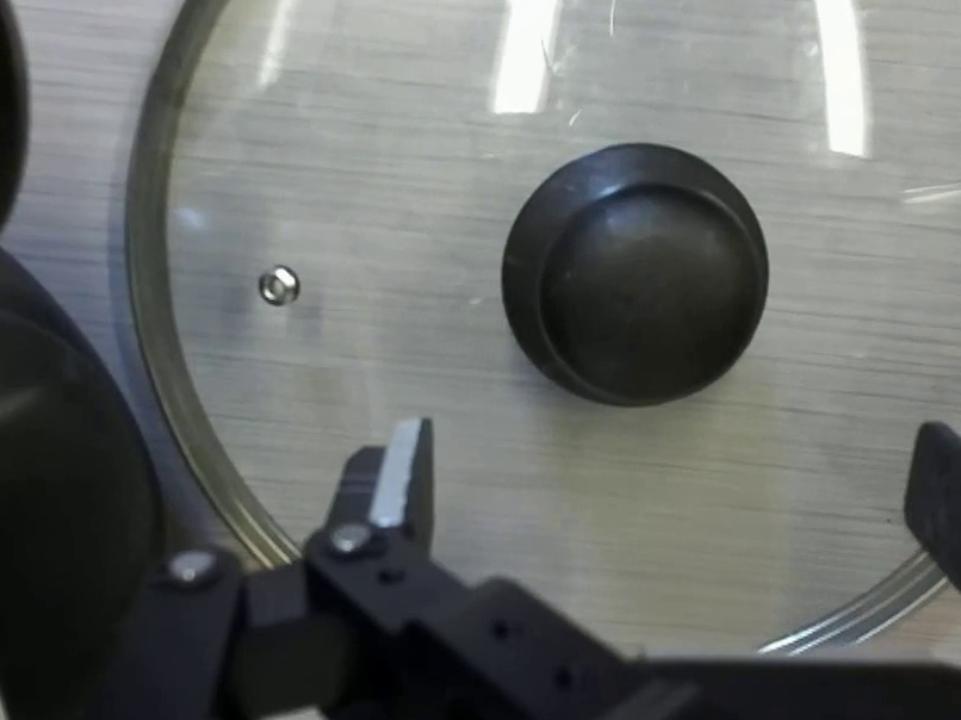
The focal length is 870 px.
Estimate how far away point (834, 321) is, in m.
0.229
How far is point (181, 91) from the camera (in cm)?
22.4
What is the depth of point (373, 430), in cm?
23.7
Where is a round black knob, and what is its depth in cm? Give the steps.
Pixel: (632, 252)
Edges: (502, 274), (767, 274)
Size in pixels = 767 − 502 = 265 px
True size ≈ 5.2 cm
Depth = focal length × true size / size in pixels = 870 × 5.2 / 265 = 17.1 cm
